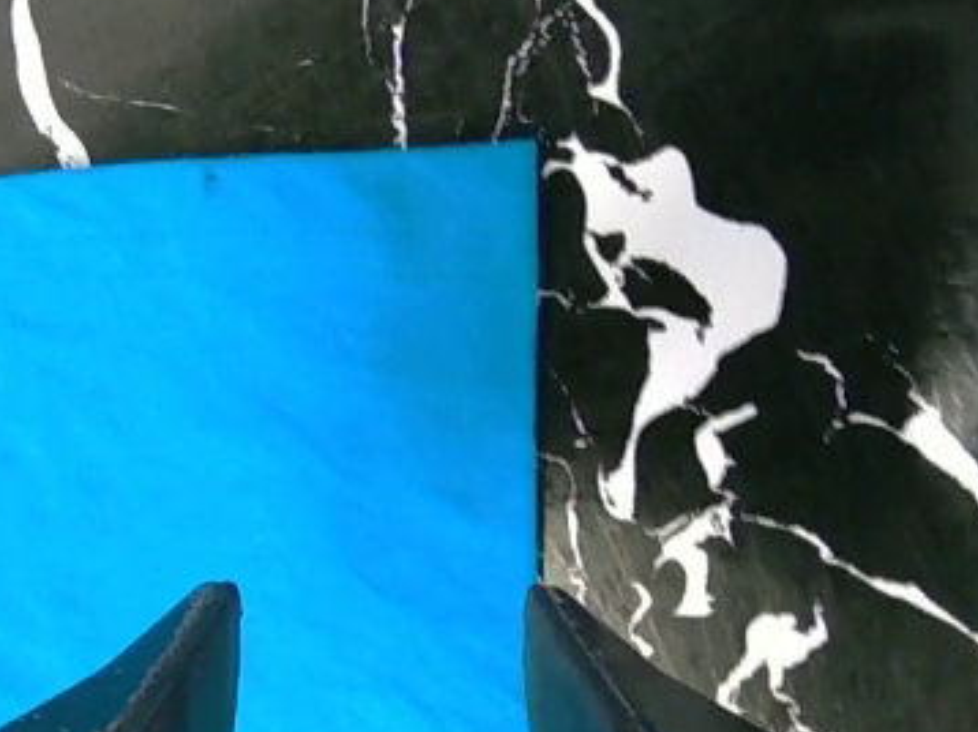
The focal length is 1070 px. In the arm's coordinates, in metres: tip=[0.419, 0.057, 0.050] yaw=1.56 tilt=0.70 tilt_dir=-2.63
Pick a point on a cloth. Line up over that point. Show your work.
Cloth: pixel (66, 397)
Where the gripper would land: (462, 532)
Gap right in the image ≈ -0.079 m
Gap up in the image ≈ 0.017 m
Image right, in the arm's axes = (cos(yaw), sin(yaw)) = (cos(1.56), sin(1.56)) = (0.011, 1.000)
Image up, in the arm's axes = (-sin(yaw), cos(yaw)) = (-1.000, 0.011)
Move = gap right × image right + gap up × image up = -0.079 × (0.011, 1.000) + 0.017 × (-1.000, 0.011) = (-0.018, -0.079) m
Goal = tip + move = (0.419, 0.057) + (-0.018, -0.079) = (0.401, -0.022) m
Distance to move = √((-0.018)² + (-0.079)²) = 0.081 m
Lined up to begin with (within 0.02 m)? 0.081 ≥ 0.02, so no
